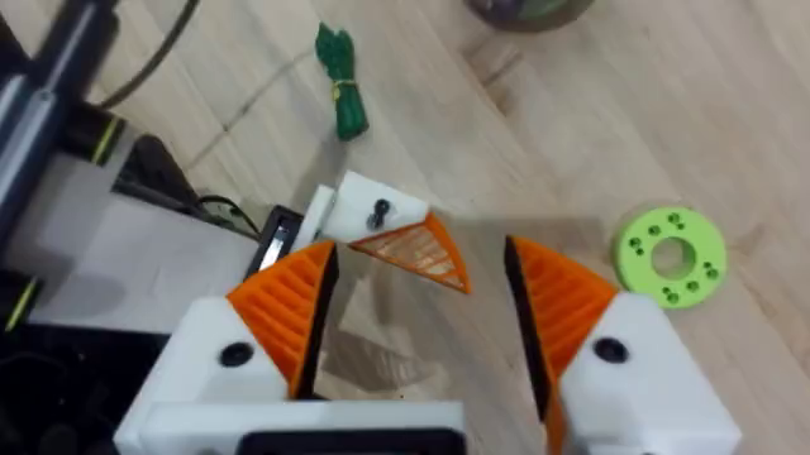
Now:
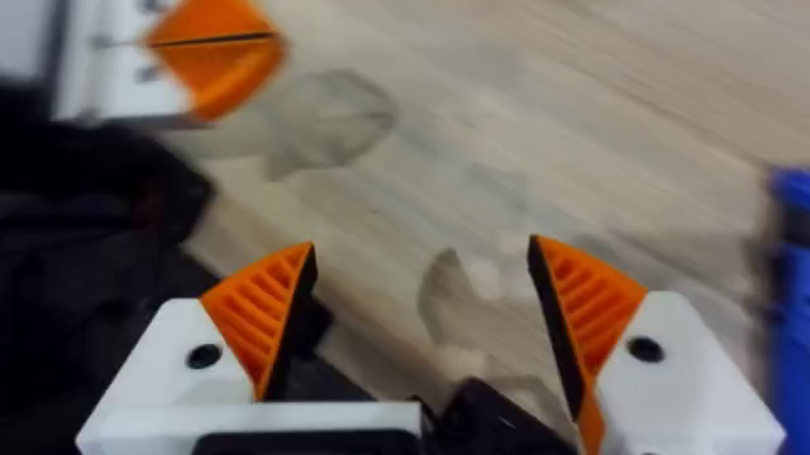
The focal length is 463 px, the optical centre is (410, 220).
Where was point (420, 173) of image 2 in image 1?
[450, 372]
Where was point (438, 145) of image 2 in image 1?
[475, 356]
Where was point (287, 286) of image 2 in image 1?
on the gripper
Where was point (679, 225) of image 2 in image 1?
out of view
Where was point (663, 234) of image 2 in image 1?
out of view
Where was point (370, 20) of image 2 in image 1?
[458, 217]
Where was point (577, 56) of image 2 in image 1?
hidden
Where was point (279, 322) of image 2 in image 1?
on the gripper
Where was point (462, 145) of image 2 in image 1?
[495, 366]
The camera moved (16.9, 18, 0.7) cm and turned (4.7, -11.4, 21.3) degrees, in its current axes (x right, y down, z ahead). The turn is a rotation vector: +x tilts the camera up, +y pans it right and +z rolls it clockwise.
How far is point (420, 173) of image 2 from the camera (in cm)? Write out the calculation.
Match in image 1: (450, 372)
Lens distortion: small
Without the rotation = (450, 372) rotated by (-4.7, 11.4, -21.3) degrees = (612, 378)
Parallax in y = 378 − 173 = 205 px
Pixels from centre = 378 − 220 = 158 px
Depth = (focal length × move down − pixels from centre × move ahead) / parallax = (463 × 18 − 158 × 0.7) / 205 = (8334 − 110.6) / 205 = 8223.4 / 205 = 40.1 cm
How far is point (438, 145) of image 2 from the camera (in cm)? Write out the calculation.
Match in image 1: (475, 356)
Lens distortion: small
Without the rotation = (475, 356) rotated by (-4.7, 11.4, -21.3) degrees = (632, 353)
Parallax in y = 353 − 145 = 208 px
Pixels from centre = 353 − 220 = 133 px
Depth = (focal length × move down − pixels from centre × move ahead) / parallax = (463 × 18 − 133 × 0.7) / 208 = (8334 − 93.1) / 208 = 8240.9 / 208 = 39.6 cm
